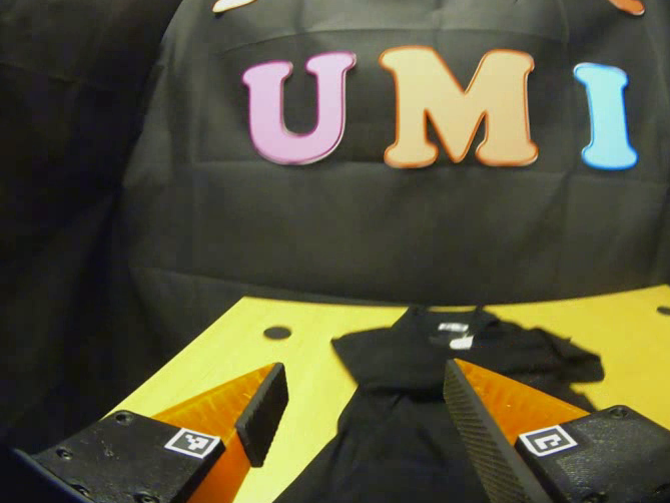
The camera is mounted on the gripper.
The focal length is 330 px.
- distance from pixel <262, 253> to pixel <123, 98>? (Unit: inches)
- 24.6 in.
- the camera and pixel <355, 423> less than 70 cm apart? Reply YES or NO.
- YES.
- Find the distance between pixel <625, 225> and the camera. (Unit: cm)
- 48.8 cm.
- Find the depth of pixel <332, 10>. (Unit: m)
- 0.560 m.
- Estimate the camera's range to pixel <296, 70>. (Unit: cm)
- 62.7 cm.
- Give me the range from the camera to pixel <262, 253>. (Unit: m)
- 0.750 m.
